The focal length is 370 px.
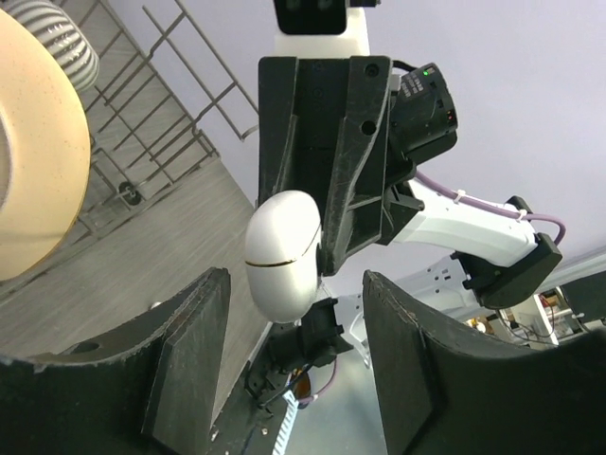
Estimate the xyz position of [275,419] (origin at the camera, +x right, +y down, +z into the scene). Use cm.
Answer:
(-4.4, 28.8, 56.0)

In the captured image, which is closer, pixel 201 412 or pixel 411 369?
pixel 411 369

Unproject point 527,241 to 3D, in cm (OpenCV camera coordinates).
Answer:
(25.2, 1.3, 41.5)

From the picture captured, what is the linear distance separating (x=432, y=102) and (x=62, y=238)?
286 millimetres

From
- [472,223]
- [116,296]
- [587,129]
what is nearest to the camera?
[472,223]

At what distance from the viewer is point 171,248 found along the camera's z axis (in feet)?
1.83

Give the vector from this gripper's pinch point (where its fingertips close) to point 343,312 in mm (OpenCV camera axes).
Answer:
(63, 107, 412)

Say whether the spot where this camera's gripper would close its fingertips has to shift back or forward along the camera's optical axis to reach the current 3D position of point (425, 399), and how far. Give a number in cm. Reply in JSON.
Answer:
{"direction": "back", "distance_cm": 7.5}

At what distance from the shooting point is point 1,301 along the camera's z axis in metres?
0.34

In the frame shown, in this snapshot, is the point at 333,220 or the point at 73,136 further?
the point at 73,136

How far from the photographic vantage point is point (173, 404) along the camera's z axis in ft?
0.28

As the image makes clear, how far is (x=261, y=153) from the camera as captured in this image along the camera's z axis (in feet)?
0.62

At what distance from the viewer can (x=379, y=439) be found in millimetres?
801

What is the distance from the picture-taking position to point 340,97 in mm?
209

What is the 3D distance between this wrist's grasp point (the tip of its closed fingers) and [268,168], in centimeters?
6.1

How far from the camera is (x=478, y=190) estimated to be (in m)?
0.74

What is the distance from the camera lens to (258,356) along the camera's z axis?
23.20 inches

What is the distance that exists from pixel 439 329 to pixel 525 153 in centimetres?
75.2

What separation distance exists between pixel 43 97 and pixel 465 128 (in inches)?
26.92

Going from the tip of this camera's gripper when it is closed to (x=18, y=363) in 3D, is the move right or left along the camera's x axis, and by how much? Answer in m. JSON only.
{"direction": "left", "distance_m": 0.029}

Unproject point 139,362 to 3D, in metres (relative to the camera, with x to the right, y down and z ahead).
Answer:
(-0.030, 0.024, 0.067)

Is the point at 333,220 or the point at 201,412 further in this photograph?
the point at 333,220

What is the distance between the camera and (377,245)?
0.85m

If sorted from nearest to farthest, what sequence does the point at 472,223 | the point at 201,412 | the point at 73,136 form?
1. the point at 201,412
2. the point at 73,136
3. the point at 472,223

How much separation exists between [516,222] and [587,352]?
43.7cm

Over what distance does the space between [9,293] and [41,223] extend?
0.530ft

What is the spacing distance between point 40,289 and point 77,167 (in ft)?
0.67
